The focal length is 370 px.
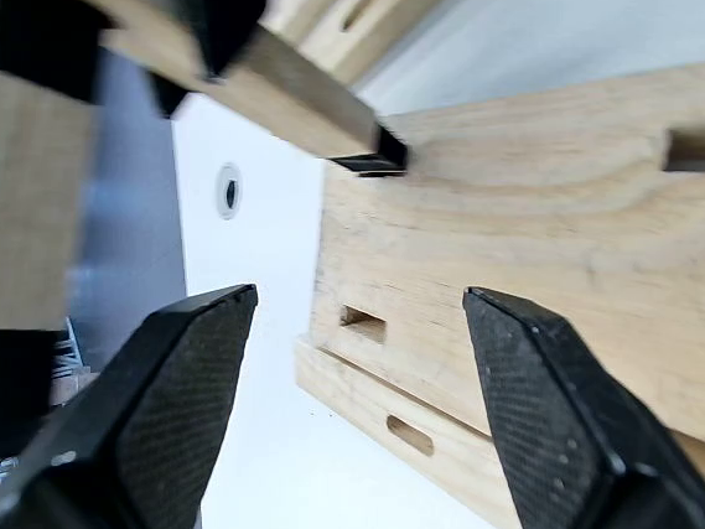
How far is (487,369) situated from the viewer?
0.09 meters

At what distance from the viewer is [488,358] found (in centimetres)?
8.3

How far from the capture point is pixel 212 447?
0.272 feet

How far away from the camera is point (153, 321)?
0.07 m

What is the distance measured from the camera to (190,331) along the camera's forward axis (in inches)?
2.72

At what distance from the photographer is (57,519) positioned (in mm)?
61

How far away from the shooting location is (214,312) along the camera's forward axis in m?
0.08

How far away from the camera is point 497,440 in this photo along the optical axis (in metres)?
0.08

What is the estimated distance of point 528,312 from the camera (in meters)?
0.07
